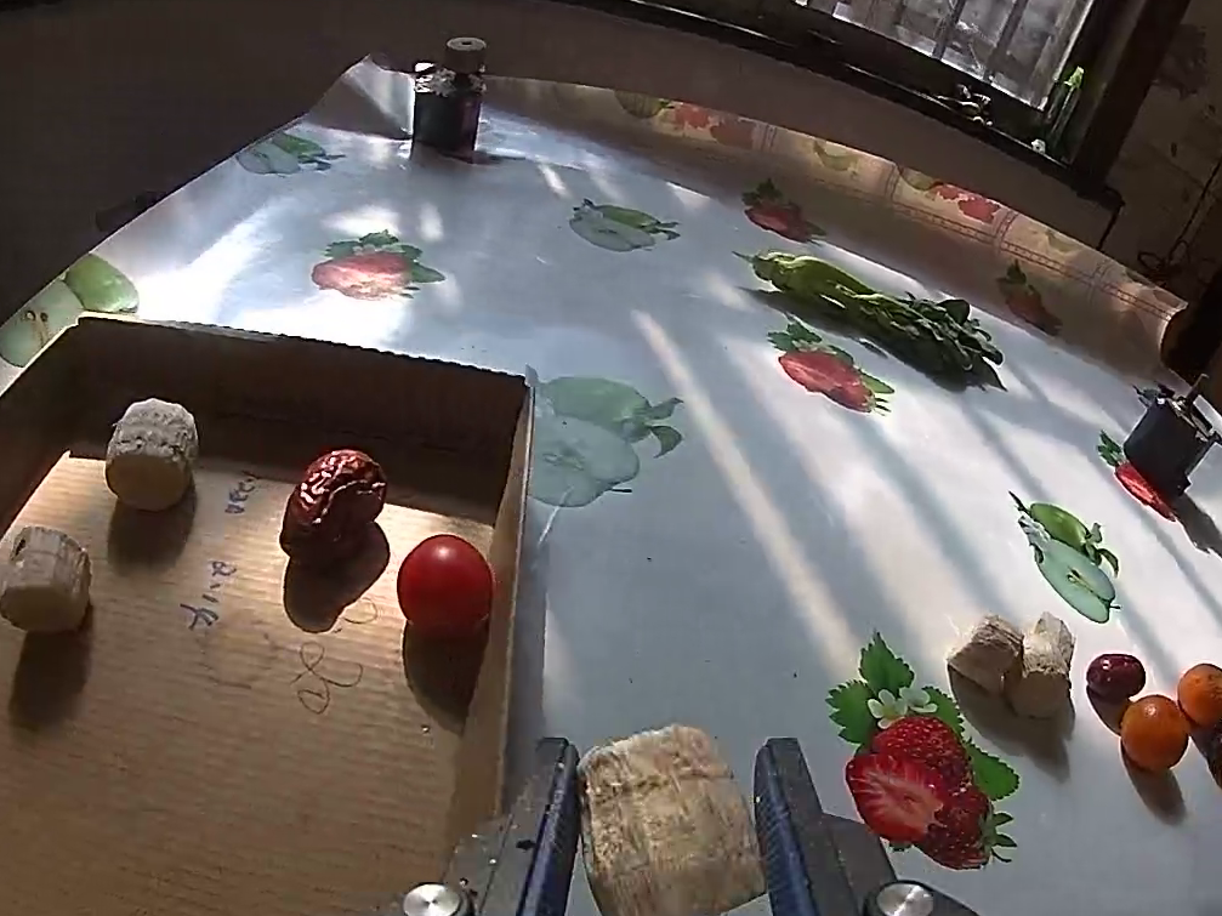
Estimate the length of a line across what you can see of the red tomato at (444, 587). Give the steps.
Actual span: about 3.1 cm
Opposite edges: (444, 534), (444, 636)
Span in the image = 636 - 534 = 102 px
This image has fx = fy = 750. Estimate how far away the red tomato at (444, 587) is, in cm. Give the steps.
Depth = focal length * actual span / span in the image = 750 * 3.1 / 102 = 22.8 cm
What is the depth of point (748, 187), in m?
0.617
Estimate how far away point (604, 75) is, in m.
1.063
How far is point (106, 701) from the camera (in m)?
0.170
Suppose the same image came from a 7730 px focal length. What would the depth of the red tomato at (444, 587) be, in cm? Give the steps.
Depth = focal length * actual span / span in the image = 7730 * 3.1 / 102 = 234.9 cm
